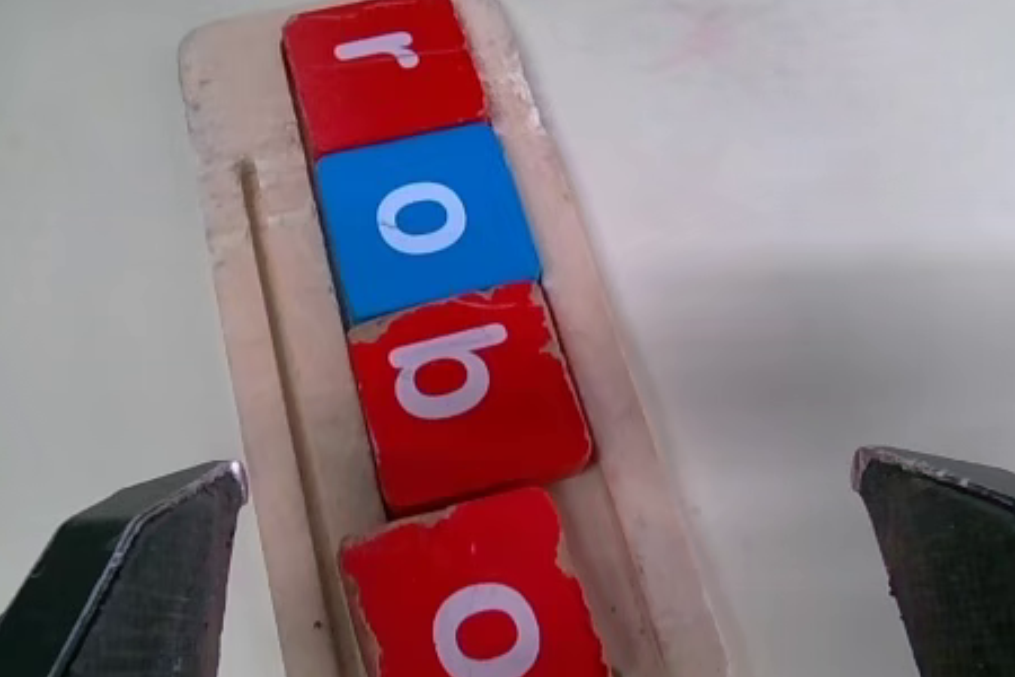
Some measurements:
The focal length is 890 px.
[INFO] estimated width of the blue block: 3.2 cm.
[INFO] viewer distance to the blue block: 14.3 cm.
